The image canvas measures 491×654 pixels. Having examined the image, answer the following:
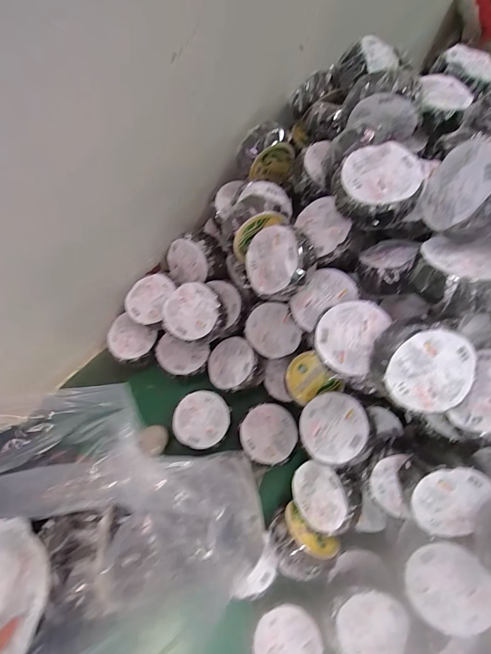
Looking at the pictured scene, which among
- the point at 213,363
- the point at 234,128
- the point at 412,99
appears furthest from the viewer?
the point at 213,363

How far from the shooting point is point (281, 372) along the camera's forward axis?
1009 millimetres

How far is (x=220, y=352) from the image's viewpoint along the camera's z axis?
103.4 centimetres

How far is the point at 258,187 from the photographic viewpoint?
3.013 feet

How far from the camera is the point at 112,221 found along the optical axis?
2.688ft

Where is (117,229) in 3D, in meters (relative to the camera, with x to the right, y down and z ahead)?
(-0.330, -0.252, 0.854)

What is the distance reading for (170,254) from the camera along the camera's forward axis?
3.407ft

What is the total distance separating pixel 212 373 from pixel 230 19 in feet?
2.662

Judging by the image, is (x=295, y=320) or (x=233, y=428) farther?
(x=233, y=428)

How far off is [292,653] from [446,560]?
0.429 m

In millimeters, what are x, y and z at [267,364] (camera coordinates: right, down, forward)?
(70, 117, 1027)

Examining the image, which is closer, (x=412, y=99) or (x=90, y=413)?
(x=412, y=99)

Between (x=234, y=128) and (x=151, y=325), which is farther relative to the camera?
(x=151, y=325)

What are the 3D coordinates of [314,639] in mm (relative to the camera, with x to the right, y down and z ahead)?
(162, 737, 780)

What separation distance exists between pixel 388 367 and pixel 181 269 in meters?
0.689

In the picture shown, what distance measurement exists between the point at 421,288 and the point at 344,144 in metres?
0.387

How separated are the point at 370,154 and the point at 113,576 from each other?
0.899m

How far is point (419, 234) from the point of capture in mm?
806

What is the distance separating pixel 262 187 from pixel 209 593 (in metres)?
0.918

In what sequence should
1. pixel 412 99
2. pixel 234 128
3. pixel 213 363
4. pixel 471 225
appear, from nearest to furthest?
pixel 471 225 → pixel 412 99 → pixel 234 128 → pixel 213 363

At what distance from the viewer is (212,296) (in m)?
0.912

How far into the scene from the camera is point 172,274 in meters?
1.070

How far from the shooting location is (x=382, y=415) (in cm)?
85.3
